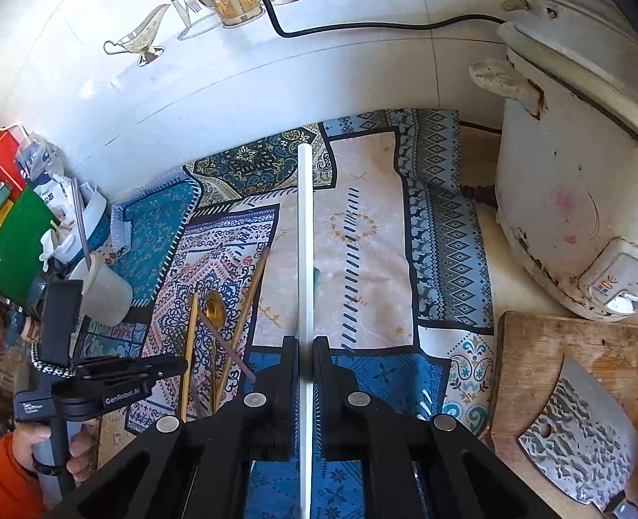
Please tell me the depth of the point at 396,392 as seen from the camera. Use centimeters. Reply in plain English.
Looking through the camera, the point at 396,392 is about 20.9 centimeters away.
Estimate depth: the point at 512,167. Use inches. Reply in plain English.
The camera is separated from the point at 512,167 by 7.8 inches.
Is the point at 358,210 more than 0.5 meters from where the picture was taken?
nope
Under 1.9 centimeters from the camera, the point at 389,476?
nope
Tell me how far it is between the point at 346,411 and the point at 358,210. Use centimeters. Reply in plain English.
A string stretched from the point at 346,411 to the point at 358,210 would measure 28.2 centimeters.
